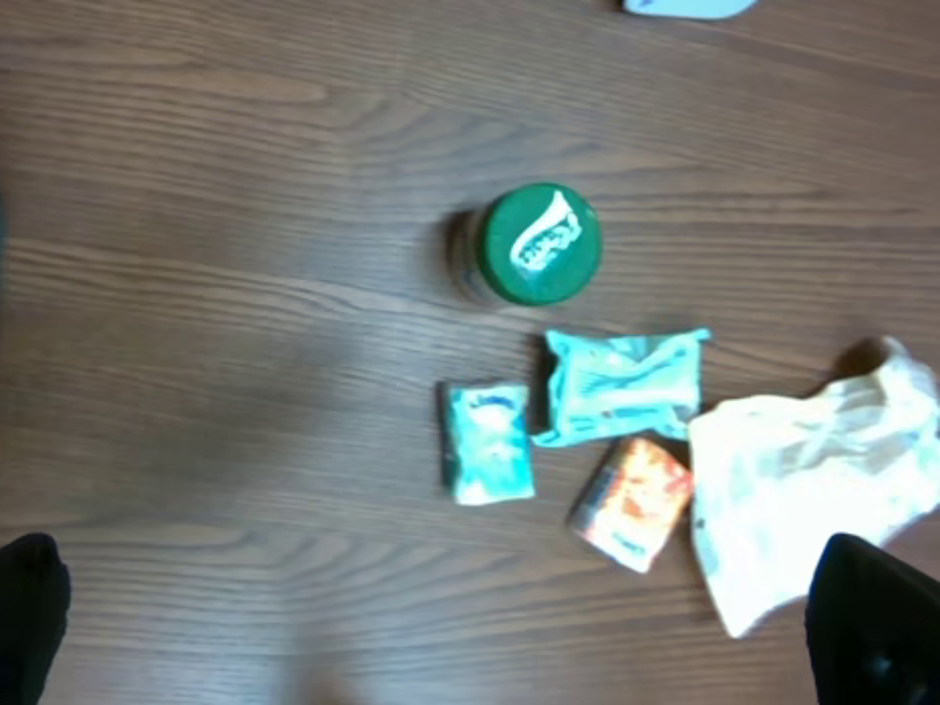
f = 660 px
### Which side of the photo is the packet seen at 627,379 not on, right or left?
left

### Which side of the packet seen at 627,379 would you tap to send it toward the middle of the picture, left or right?
right

